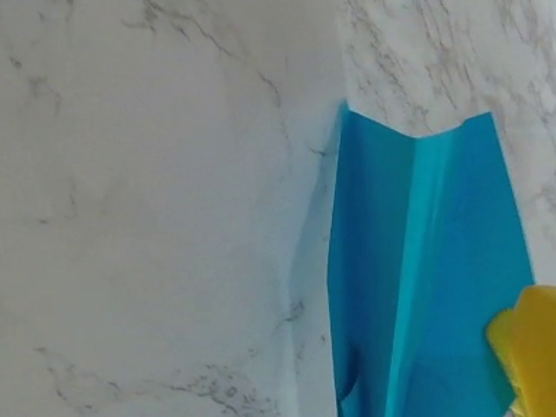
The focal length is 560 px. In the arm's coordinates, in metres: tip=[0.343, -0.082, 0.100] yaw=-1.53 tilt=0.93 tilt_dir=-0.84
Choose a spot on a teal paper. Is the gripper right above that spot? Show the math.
Teal paper: pixel (427, 261)
Spot straight below the gripper: (20, 244)
Error right in the picture ≈ 0.137 m
Error up in the picture ≈ -0.015 m
Picture right, in the arm's axes = (cos(yaw), sin(yaw)) = (cos(-1.53), sin(-1.53)) = (0.041, -0.999)
Picture up, in the arm's axes = (-sin(yaw), cos(yaw)) = (0.999, 0.041)
Move = error right · picture right + error up · picture up = 0.137 · (0.041, -0.999) + (-0.015) · (0.999, 0.041) = (-0.009, -0.137) m
Goal = tip + move = (0.343, -0.082) + (-0.009, -0.137) = (0.334, -0.219) m
Length of the move = √((-0.009)² + (-0.137)²) = 0.137 m
Lined up (within 0.02 m)? 0.137 ≥ 0.02, so no
